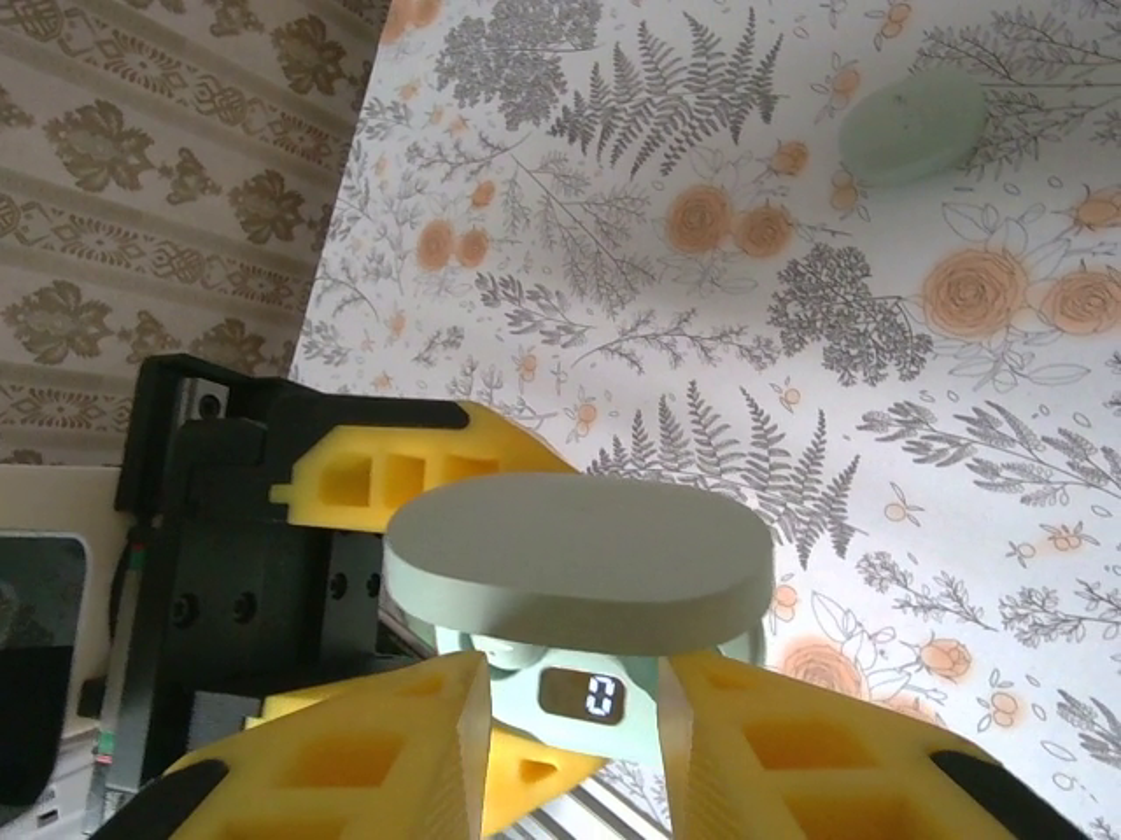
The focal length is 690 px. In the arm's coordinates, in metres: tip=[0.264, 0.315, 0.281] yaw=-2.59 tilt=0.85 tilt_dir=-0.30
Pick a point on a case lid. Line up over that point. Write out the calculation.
Case lid: at (598, 564)
Going straight down, the gripper lands at: (926, 572)
Gap right in the image ~ 0.005 m (measured parallel to the ground, though from here the point appears left of the landing spot)
Gap up in the image ~ 0.016 m
Image right, in the arm's axes = (cos(yaw), sin(yaw)) = (cos(-2.59), sin(-2.59)) = (-0.852, -0.524)
Image up, in the arm's axes = (-sin(yaw), cos(yaw)) = (0.524, -0.852)
Move = gap right * image right + gap up * image up = 0.005 * (-0.852, -0.524) + 0.016 * (0.524, -0.852) = (0.004, -0.016) m
Target = tip + move = (0.264, 0.315) + (0.004, -0.016) = (0.268, 0.299) m
Distance to move = sqrt(0.004**2 + (-0.016)**2) = 0.016 m
Lined up before the move (within 0.02 m)? 0.016 < 0.02, so yes
